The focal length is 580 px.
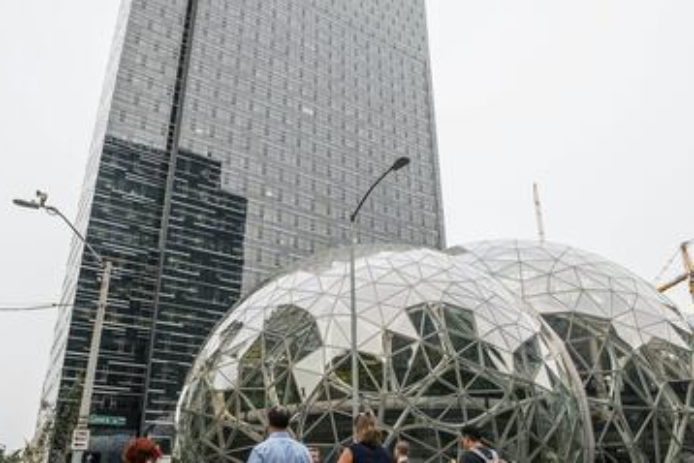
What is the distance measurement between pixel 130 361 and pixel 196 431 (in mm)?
47205

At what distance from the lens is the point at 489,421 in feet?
67.2

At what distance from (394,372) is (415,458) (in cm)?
307

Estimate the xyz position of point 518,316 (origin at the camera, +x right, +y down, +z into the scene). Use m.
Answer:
(7.44, 3.70, 24.35)

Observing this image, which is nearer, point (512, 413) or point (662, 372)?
point (512, 413)

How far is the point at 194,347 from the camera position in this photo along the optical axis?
68.9 meters

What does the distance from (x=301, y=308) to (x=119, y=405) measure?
1918 inches

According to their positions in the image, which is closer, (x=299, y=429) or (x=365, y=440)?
(x=365, y=440)

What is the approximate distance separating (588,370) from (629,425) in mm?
3280

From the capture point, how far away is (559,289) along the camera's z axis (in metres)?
32.3

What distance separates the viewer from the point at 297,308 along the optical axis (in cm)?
2368

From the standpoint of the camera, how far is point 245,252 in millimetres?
76751

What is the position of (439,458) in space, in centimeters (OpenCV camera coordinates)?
(321, 793, 1939)

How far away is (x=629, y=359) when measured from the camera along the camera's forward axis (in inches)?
1126

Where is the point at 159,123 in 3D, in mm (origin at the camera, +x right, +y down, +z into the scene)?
(-24319, -13927, 81236)

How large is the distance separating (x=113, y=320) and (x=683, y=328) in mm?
58262

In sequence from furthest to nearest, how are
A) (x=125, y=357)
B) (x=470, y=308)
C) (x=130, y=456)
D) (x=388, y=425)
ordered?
1. (x=125, y=357)
2. (x=470, y=308)
3. (x=388, y=425)
4. (x=130, y=456)

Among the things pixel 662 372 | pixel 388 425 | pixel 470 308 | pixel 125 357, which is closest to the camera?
pixel 388 425

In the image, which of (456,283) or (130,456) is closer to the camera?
(130,456)

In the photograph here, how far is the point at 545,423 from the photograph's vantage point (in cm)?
2141

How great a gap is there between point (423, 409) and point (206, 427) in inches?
354

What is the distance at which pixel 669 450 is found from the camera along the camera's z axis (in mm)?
27070

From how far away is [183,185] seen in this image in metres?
76.5
